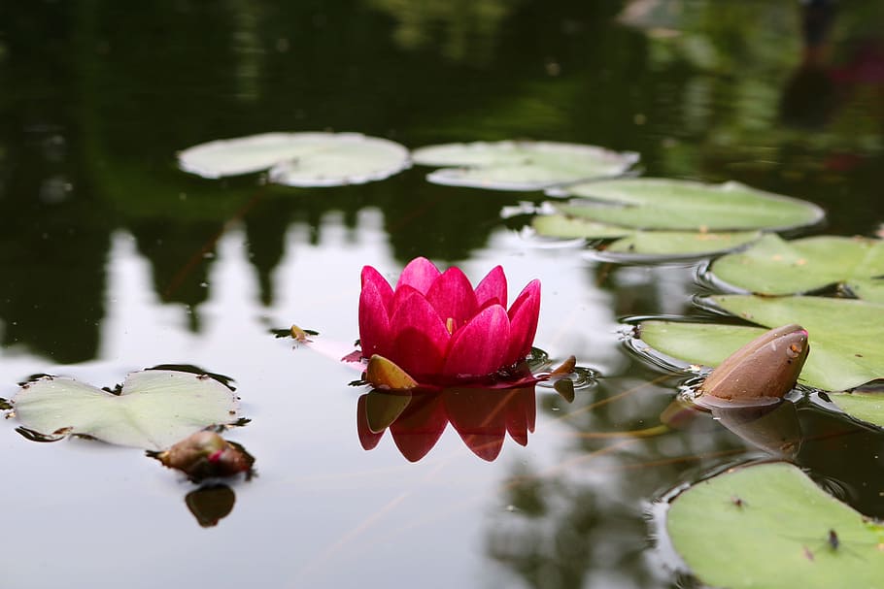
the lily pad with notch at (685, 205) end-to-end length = 183 mm
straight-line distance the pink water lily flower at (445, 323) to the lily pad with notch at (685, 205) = 293 mm
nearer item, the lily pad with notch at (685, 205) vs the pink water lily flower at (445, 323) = The pink water lily flower
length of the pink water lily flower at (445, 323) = 87 mm
